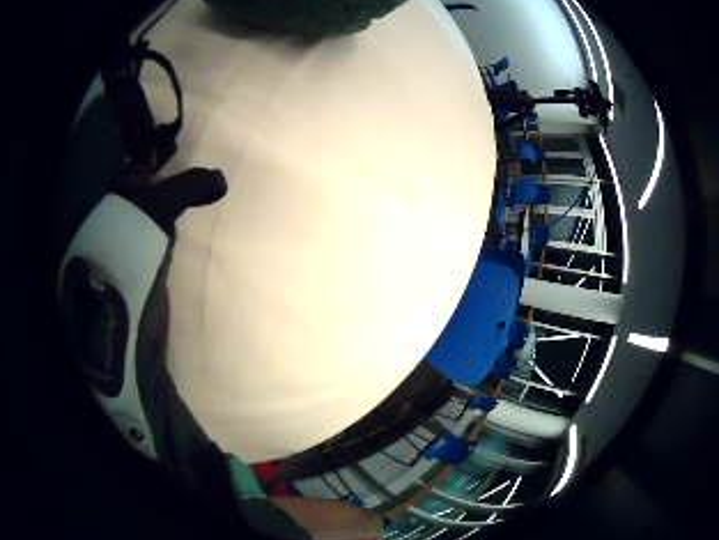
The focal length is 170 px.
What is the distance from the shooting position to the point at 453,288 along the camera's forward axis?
263 mm

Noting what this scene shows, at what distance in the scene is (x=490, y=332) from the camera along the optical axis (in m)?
0.504

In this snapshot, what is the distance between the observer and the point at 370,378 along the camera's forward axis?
0.179 metres

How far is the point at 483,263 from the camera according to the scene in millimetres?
585

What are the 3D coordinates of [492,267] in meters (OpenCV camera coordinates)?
(0.513, -0.002, 0.561)

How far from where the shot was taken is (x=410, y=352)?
221 millimetres

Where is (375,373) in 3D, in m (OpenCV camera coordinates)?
(0.018, 0.119, 0.182)

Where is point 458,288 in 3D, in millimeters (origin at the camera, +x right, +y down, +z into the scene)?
(174, 35, 280)

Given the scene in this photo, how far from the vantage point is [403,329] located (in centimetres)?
19.4

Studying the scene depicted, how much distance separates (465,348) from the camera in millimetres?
513

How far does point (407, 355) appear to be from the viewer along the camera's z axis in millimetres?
219

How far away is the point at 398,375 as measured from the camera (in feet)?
0.722
